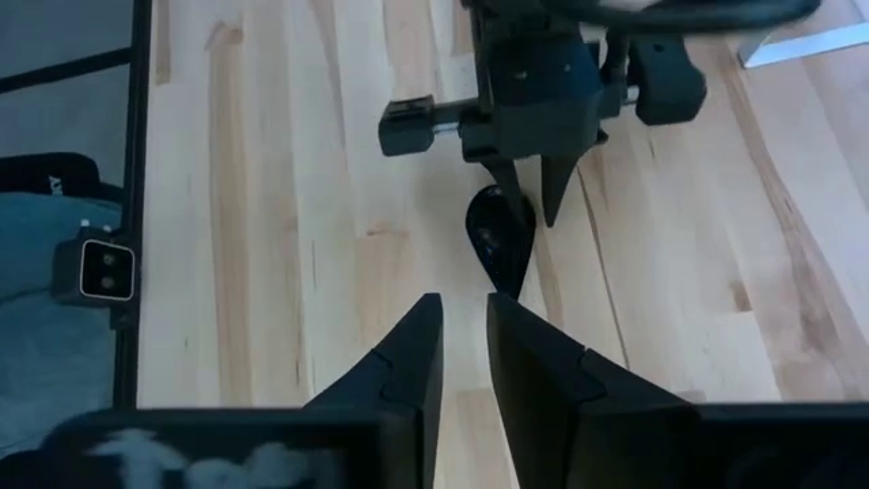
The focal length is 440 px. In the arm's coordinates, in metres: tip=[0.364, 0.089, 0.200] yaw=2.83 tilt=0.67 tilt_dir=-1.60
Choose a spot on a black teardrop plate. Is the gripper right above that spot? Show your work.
Black teardrop plate: at (503, 237)
Spot straight below the gripper: (512, 348)
Gap right in the image ≈ -0.004 m
Gap up in the image ≈ 0.078 m
Image right, in the arm's axes = (cos(yaw), sin(yaw)) = (cos(2.83), sin(2.83)) = (-0.952, 0.307)
Image up, in the arm's axes = (-sin(yaw), cos(yaw)) = (-0.307, -0.952)
Move = gap right × image right + gap up × image up = -0.004 × (-0.952, 0.307) + 0.078 × (-0.307, -0.952) = (-0.020, -0.075) m
Goal = tip + move = (0.364, 0.089) + (-0.020, -0.075) = (0.344, 0.014) m
Distance to move = √((-0.020)² + (-0.075)²) = 0.078 m
Lined up (within 0.02 m)? 0.078 ≥ 0.02, so no
